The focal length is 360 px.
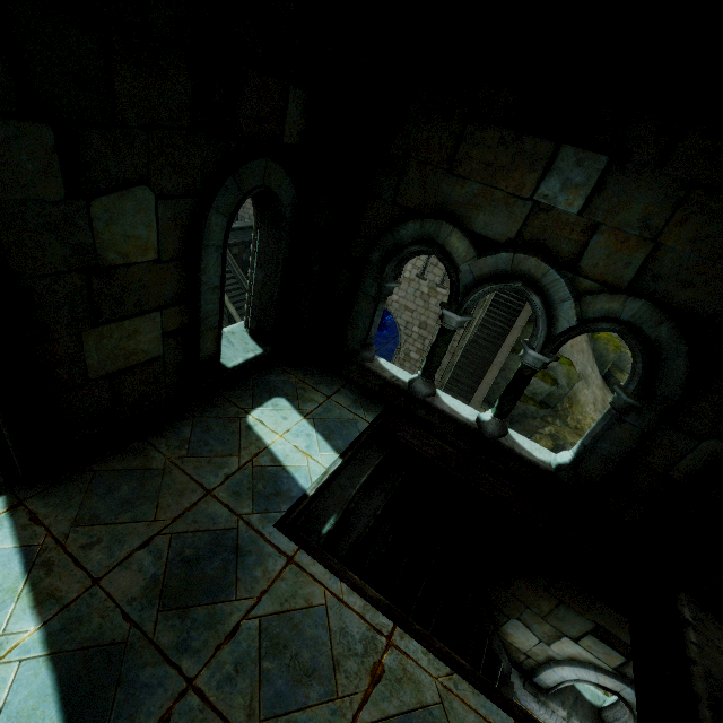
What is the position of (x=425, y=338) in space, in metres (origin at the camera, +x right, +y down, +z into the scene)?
(3.11, -1.13, 17.64)

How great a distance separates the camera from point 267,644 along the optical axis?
245 centimetres

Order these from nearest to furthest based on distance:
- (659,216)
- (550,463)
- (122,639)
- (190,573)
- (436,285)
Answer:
1. (122,639)
2. (190,573)
3. (659,216)
4. (550,463)
5. (436,285)

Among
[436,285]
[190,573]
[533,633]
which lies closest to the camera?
[190,573]

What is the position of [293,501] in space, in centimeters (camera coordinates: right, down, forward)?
(-64, 130, 337)

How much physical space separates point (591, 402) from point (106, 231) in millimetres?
25350

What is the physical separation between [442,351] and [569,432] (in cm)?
1996

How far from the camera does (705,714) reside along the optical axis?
2.46 meters

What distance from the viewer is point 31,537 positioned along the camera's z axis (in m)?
2.60

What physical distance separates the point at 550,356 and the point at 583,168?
1694mm

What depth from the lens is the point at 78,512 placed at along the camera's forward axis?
2.81 metres

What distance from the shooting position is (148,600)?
2479 millimetres

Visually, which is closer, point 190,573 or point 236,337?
point 190,573

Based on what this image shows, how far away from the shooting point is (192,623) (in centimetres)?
244

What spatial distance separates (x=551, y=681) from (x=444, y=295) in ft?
44.4

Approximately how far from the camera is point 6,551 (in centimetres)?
249

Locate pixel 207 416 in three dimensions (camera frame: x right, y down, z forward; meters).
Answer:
(-1.67, 0.59, 3.92)

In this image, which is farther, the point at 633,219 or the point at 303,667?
the point at 633,219

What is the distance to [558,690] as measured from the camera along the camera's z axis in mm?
5340

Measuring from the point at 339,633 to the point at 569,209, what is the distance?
3.88m

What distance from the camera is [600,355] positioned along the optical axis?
2383 cm

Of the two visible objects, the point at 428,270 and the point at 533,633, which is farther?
the point at 428,270

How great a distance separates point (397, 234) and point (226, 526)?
10.9 feet
